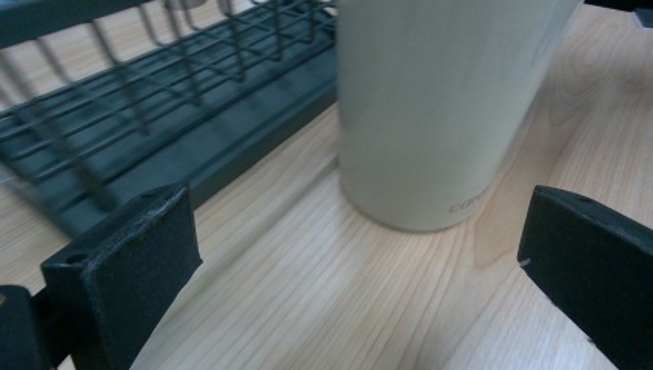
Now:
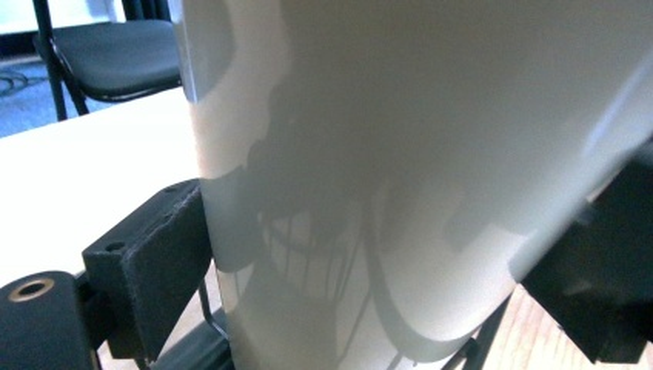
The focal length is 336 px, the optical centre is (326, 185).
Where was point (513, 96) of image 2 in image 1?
out of view
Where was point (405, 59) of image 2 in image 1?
out of view
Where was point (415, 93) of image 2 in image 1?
out of view
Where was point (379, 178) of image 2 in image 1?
out of view
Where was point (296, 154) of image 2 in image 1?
out of view
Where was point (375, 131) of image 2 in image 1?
out of view
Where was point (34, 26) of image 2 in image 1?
out of view
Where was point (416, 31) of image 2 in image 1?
out of view
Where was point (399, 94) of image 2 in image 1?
out of view
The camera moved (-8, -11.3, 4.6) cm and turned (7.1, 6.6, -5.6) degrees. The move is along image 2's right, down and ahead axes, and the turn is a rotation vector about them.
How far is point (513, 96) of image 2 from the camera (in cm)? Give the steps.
In image 1: out of view, so can't triangulate
Estimated depth ≈ 4.1 cm
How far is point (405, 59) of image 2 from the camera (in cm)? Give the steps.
In image 1: out of view, so can't triangulate
Estimated depth ≈ 3.9 cm
